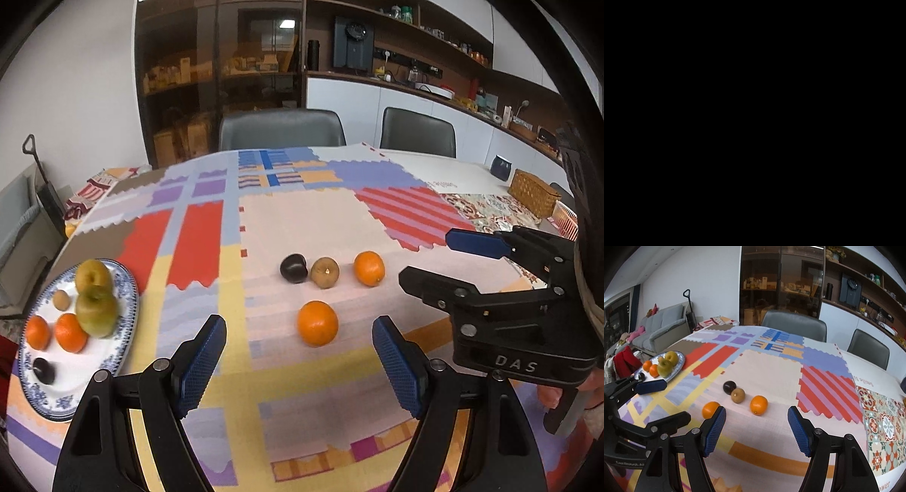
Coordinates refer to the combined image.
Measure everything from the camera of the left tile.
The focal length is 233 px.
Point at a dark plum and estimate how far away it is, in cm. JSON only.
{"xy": [293, 268], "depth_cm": 21.6}
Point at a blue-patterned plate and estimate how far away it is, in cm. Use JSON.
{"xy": [128, 299], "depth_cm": 18.4}
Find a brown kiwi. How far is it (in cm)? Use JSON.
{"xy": [324, 272], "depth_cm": 20.9}
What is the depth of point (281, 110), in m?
0.572
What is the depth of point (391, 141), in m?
0.757
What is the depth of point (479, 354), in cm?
6.6
